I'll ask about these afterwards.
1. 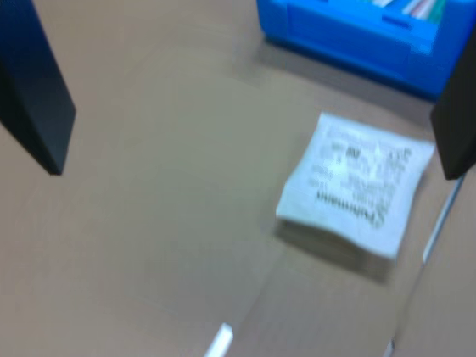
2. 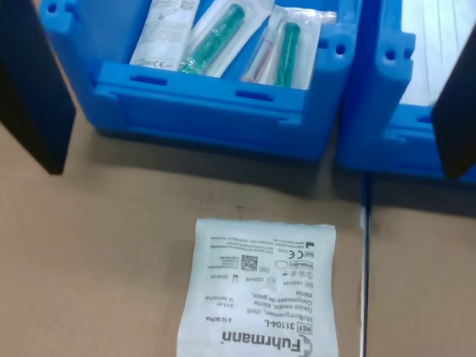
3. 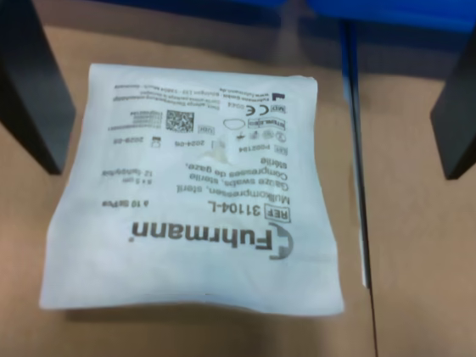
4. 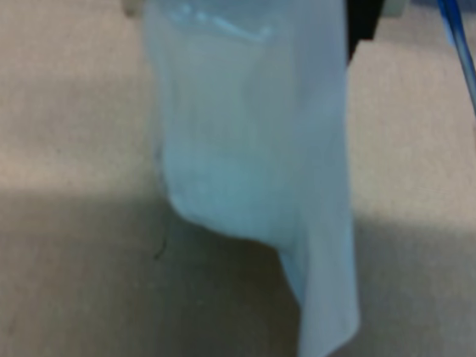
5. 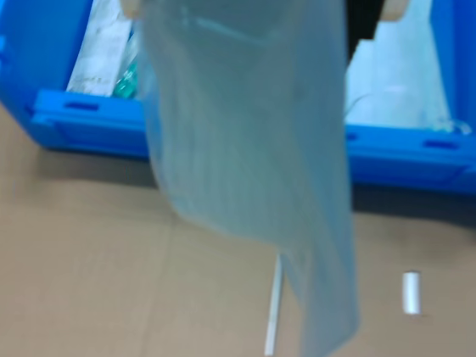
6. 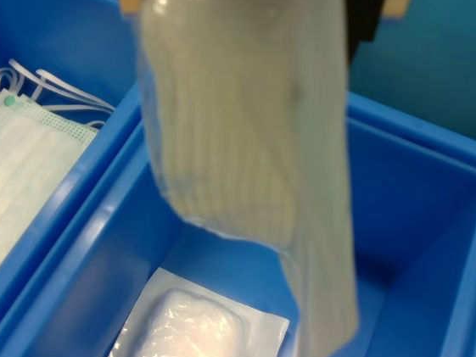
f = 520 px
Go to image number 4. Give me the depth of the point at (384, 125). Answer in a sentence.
The z-distance from the camera to the point at (384, 125) is 5.2 inches.
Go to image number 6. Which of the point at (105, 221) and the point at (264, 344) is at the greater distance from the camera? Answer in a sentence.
In terms of distance to the camera, between the point at (105, 221) and the point at (264, 344) the larger belongs to the point at (264, 344).
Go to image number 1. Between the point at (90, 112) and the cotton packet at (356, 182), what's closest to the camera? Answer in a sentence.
Of the point at (90, 112) and the cotton packet at (356, 182), the shallower in depth is the cotton packet at (356, 182).
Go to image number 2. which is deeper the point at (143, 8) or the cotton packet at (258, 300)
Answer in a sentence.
For the point at (143, 8) versus the cotton packet at (258, 300), the deeper object is the point at (143, 8).
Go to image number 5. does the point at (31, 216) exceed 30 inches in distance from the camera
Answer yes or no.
No.
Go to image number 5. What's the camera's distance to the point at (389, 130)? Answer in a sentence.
From the lens, the point at (389, 130) is about 11.5 inches away.
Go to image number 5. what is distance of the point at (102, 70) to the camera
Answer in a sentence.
The estimated depth of the point at (102, 70) from the camera is 14.3 inches.
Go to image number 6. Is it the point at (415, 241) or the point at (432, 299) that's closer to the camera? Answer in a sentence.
Of the two, the point at (415, 241) and the point at (432, 299), the one nearest the camera is the point at (432, 299).
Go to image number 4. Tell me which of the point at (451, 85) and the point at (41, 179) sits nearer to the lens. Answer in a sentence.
Of the point at (451, 85) and the point at (41, 179), the lower depth value goes to the point at (41, 179).
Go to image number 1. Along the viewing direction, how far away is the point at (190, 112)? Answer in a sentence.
As far as I can tell, the point at (190, 112) is 15.3 inches from the camera.
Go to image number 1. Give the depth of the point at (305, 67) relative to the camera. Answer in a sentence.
As far as I can tell, the point at (305, 67) is 16.1 inches from the camera.
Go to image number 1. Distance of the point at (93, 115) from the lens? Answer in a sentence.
The camera sees the point at (93, 115) at a depth of 15.5 inches.
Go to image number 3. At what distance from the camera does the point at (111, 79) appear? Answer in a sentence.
From where the picture was taken, the point at (111, 79) is about 6.4 inches away.
